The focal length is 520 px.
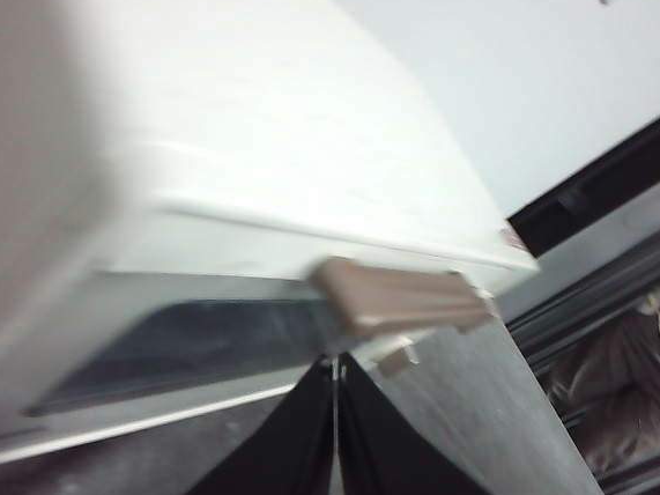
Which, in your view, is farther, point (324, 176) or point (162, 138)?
point (324, 176)

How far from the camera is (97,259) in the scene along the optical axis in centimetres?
11.5

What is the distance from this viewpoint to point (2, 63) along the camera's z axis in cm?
13.4

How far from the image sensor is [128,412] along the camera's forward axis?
0.232 m

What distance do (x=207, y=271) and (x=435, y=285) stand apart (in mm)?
116

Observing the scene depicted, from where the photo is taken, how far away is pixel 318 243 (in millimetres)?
158

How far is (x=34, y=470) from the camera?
247mm

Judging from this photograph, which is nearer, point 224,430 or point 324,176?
point 324,176

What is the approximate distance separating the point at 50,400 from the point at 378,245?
4.88 inches

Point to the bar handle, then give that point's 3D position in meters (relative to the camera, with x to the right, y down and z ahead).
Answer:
[402, 301], at (0.026, 0.019, 0.190)

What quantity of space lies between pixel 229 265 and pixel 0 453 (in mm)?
132

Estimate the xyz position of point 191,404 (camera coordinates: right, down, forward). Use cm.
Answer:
(-7.1, 8.0, 27.0)

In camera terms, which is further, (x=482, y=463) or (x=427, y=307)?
(x=482, y=463)

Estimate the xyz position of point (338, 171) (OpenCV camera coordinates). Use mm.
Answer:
(3, -27, 185)

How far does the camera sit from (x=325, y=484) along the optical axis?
4.08 inches

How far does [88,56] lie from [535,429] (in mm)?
858

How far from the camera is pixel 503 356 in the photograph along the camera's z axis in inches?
35.91

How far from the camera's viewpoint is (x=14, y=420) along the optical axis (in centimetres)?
18.4
